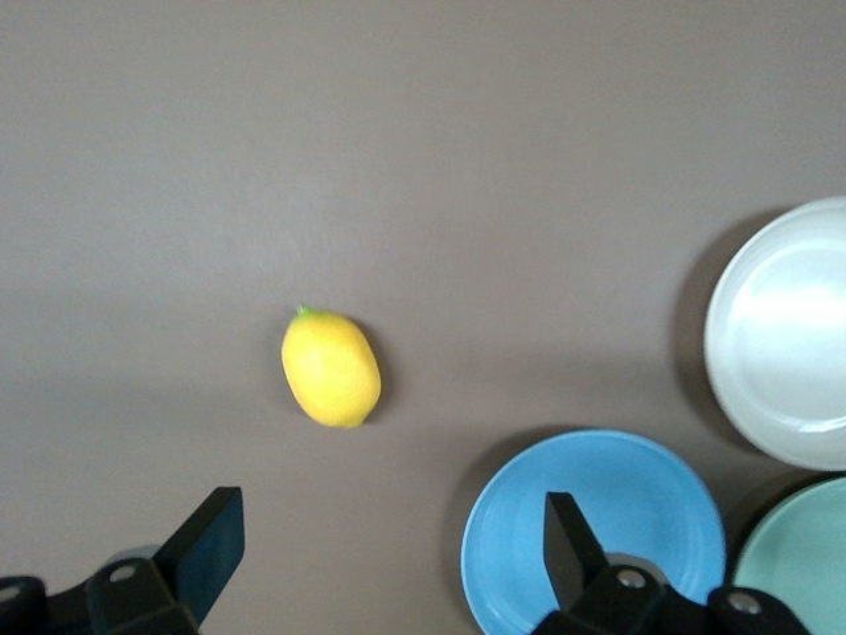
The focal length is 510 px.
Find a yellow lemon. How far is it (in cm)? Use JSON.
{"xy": [331, 367], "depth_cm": 34.0}
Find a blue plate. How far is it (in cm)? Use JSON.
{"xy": [648, 508], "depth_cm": 40.0}
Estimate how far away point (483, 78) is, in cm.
38.7
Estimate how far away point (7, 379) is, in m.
0.404
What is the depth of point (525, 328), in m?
0.399
